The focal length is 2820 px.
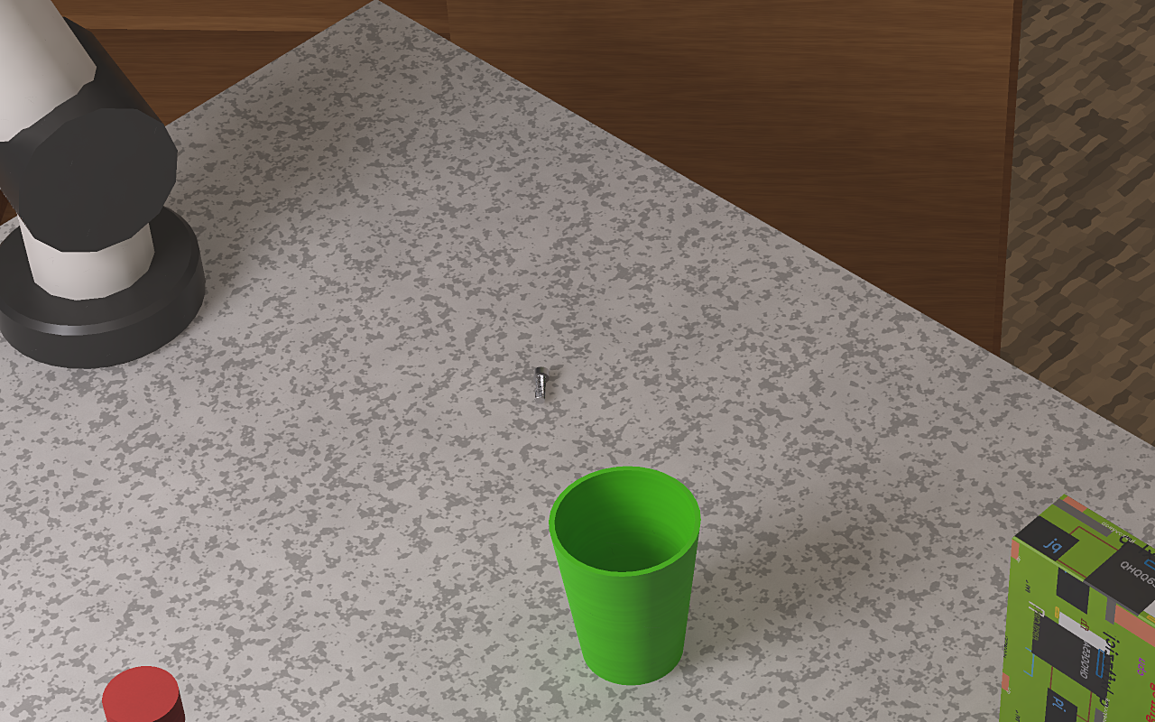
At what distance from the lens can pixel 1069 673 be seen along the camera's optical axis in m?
1.349

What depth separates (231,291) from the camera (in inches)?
68.11

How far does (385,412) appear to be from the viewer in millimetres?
1643

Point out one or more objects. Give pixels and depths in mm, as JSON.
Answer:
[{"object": "cup", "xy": [627, 538], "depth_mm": 1488}]

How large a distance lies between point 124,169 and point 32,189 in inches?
2.16

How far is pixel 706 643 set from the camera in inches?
59.04

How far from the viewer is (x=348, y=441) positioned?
1.628 meters

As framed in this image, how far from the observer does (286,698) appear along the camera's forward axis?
4.883 ft

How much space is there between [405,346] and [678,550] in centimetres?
28.4

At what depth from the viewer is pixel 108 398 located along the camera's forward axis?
1.666 meters

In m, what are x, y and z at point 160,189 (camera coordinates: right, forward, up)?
(-0.242, 1.632, 0.100)

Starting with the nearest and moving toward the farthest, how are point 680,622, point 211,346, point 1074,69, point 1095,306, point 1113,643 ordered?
1. point 1113,643
2. point 680,622
3. point 211,346
4. point 1095,306
5. point 1074,69

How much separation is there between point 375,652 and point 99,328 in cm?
29.1

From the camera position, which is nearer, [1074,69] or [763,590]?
[763,590]

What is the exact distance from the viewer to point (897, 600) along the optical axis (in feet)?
4.969

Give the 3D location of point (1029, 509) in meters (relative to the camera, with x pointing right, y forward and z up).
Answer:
(0.250, 1.558, -0.082)

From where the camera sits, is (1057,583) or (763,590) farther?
(763,590)

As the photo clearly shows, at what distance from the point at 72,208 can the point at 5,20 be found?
0.415 ft
